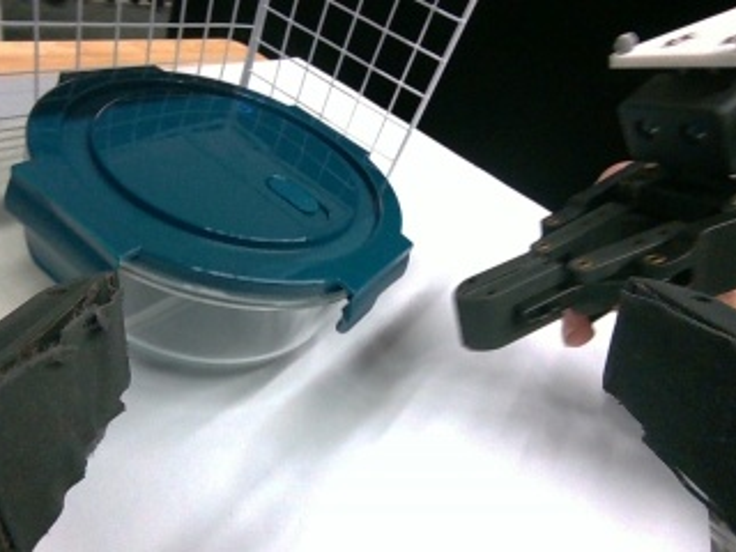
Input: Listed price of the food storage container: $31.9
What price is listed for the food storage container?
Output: The listed price is $31.9.
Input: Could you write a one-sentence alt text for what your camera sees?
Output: A lidded clear food container sits on a white surface near a wire grid, with dark gripper parts reaching in from the sides.
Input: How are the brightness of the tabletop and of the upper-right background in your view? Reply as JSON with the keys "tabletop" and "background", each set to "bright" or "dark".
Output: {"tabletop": "bright", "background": "dark"}
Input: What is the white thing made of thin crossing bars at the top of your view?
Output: It is a wire grid panel.
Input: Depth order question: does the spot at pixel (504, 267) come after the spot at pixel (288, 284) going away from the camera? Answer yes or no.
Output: yes
